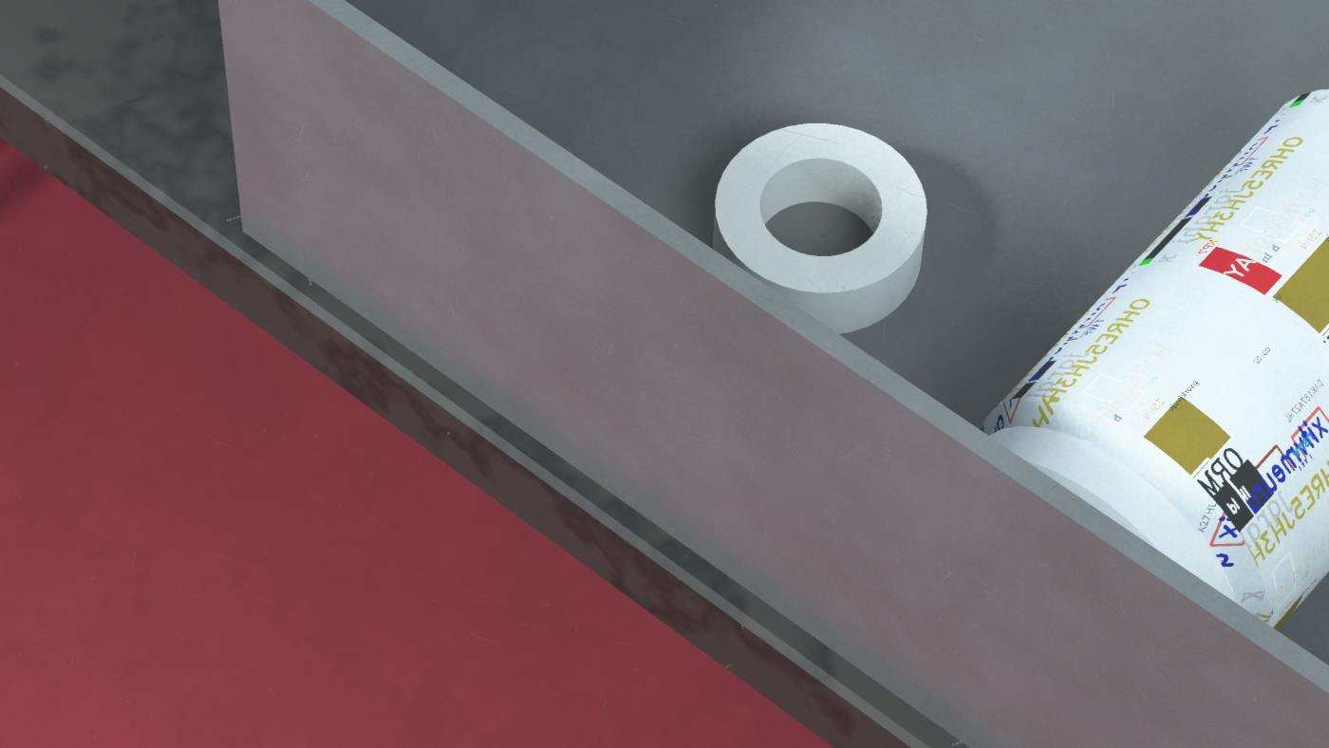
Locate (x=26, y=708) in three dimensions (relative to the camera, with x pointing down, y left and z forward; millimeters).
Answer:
(160, 305, 1974)

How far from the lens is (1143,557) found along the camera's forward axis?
90.0 cm

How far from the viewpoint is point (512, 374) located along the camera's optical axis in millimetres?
1042

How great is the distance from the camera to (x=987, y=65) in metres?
1.127

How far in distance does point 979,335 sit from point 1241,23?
0.131m

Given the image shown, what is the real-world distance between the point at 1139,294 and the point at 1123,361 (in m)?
0.026

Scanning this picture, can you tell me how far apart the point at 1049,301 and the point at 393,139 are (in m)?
0.189

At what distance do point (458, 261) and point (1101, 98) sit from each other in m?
0.203

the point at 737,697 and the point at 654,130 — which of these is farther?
the point at 737,697

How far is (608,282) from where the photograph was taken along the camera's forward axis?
0.976 m

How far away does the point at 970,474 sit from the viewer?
922mm

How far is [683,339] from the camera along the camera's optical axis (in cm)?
97.0

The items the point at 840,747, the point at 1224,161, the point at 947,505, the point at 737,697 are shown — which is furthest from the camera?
the point at 737,697

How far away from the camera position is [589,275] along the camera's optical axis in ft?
3.216

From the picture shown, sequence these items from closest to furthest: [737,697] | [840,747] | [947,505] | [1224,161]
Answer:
1. [947,505]
2. [840,747]
3. [1224,161]
4. [737,697]

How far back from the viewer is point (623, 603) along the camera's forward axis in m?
2.014

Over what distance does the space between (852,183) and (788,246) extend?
0.024 meters

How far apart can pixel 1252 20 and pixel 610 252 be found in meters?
0.255

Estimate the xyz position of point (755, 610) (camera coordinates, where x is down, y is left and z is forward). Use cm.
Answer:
(5.9, -2.3, 103.0)

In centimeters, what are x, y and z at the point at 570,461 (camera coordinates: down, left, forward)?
(2.2, 2.4, 105.3)

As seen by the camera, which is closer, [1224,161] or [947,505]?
[947,505]

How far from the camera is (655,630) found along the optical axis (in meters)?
2.006
